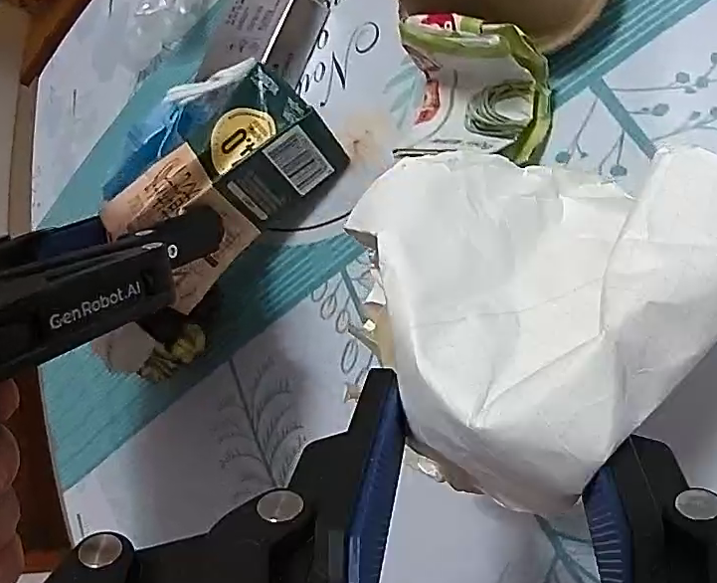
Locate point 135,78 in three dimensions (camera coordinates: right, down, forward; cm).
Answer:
(-15.6, -13.8, 37.7)

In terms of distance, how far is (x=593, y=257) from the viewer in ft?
0.34

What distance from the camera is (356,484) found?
3.43 inches

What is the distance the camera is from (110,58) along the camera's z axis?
0.41 meters

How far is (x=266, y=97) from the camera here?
222 mm

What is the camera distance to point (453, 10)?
0.19 meters

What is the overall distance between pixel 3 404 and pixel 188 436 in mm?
106

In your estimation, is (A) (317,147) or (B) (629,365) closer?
(B) (629,365)

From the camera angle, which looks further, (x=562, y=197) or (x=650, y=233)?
(x=562, y=197)

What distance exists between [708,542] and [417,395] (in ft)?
0.17

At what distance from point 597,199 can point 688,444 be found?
85 mm

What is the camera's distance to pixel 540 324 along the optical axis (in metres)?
0.10

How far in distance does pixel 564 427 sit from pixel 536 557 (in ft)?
0.36

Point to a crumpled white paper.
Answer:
[558,296]

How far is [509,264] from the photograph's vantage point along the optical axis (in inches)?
4.27

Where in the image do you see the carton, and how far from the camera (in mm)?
(160, 197), 227 mm

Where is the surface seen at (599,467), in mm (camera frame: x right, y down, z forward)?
(36, 28, 86)

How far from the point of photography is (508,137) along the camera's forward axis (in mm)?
197

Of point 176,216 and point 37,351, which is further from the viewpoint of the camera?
point 176,216
